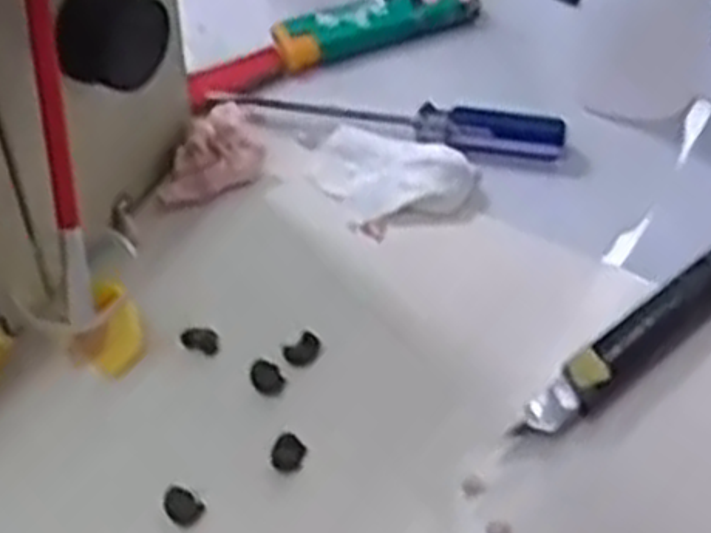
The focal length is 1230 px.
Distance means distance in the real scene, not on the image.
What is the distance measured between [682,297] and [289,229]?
0.127m

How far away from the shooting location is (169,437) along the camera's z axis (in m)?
0.353

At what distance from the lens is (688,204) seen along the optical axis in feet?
1.417

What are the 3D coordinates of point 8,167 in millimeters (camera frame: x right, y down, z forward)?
(-97, -28, 341)

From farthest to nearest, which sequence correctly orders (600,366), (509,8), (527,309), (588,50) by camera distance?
(509,8)
(588,50)
(527,309)
(600,366)

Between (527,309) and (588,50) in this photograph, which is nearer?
(527,309)

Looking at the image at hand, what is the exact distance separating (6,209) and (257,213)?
9.1 cm

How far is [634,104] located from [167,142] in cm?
16.3

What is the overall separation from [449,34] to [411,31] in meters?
0.014

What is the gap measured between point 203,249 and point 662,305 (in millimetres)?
144

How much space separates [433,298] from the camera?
38.3cm

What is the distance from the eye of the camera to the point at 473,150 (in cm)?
42.5

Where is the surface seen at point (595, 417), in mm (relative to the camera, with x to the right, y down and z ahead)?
(68, 43, 351)

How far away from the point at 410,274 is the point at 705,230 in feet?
0.382

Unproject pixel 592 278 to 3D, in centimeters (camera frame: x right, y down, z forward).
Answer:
(7.5, 0.4, 38.9)

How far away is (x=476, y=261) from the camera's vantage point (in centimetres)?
39.2

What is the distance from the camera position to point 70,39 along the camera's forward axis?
1.114 ft

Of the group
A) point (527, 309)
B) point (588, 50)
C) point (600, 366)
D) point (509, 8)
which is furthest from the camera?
point (509, 8)

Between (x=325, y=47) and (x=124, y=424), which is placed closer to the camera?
(x=124, y=424)

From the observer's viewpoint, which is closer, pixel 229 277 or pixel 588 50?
pixel 229 277

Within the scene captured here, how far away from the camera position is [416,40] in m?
0.458

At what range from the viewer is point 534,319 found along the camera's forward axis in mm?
384

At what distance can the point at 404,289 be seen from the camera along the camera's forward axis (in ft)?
1.257
